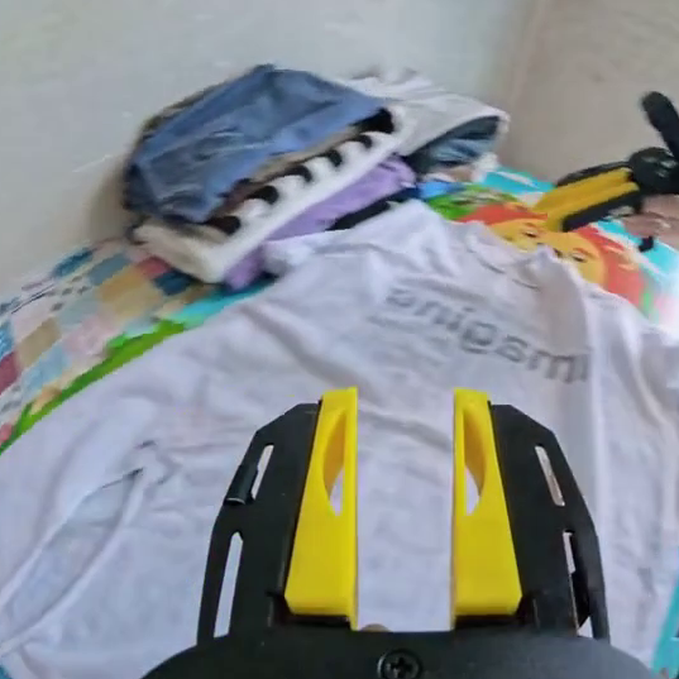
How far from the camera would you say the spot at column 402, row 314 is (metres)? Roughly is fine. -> 0.39 metres
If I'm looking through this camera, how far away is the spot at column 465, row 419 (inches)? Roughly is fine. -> 4 inches
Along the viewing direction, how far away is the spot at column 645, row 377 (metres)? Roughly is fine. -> 0.32 metres
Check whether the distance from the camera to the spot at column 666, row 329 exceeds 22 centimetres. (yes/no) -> yes
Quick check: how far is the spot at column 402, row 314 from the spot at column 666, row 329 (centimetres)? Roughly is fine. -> 43 centimetres
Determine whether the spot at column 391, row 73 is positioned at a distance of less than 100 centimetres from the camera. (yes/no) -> yes
